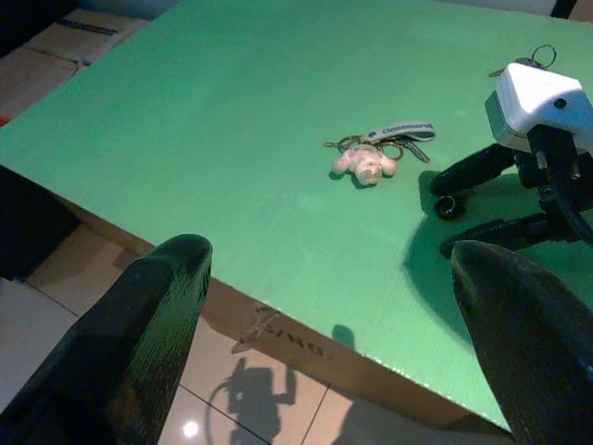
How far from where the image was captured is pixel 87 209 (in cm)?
32.6

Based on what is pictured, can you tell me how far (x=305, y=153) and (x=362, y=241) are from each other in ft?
0.347

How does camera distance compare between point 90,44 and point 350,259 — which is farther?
point 90,44

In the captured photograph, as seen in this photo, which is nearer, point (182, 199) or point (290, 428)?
point (182, 199)

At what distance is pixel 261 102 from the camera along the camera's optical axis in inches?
15.39

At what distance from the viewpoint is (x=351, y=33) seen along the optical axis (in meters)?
0.453

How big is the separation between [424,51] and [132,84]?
33.5 cm

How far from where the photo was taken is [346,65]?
0.417m

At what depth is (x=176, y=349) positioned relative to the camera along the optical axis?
7.8 cm

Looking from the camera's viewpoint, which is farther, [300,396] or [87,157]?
[300,396]

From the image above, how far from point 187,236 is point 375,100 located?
328 mm

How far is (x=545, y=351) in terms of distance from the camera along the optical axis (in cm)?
6.5

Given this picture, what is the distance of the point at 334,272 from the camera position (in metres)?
0.276

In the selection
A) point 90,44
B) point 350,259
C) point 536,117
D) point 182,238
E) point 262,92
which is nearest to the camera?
point 182,238

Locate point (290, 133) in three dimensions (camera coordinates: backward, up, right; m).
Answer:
(-0.361, 0.091, -0.012)

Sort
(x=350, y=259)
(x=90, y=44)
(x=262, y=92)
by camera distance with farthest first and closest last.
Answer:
(x=90, y=44) → (x=262, y=92) → (x=350, y=259)

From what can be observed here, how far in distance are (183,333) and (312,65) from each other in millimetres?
399

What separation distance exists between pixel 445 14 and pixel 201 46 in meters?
0.304

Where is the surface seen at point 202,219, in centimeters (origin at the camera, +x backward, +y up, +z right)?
(-31.1, 0.7, -8.3)

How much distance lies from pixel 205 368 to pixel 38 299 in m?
0.444

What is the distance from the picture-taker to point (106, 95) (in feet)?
1.374

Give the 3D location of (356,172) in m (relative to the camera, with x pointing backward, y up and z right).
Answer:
(-0.315, 0.046, 0.044)

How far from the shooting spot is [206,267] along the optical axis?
0.097 meters
